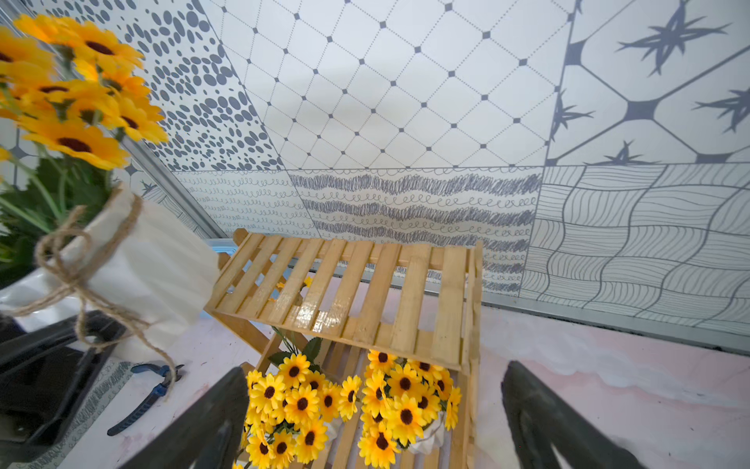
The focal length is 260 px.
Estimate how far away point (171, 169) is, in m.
0.651
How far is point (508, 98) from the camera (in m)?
0.285
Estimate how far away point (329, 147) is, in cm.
42.0
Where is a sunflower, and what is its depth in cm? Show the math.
Pixel: (71, 139)
Edges: (68, 154), (80, 121)
Apparent size = sqrt((80 - 68)^2 + (154 - 121)^2) = 35 px
True size ≈ 1.9 cm
Distance = focal length * true size / apparent size = 260 * 1.9 / 35 = 14.1 cm
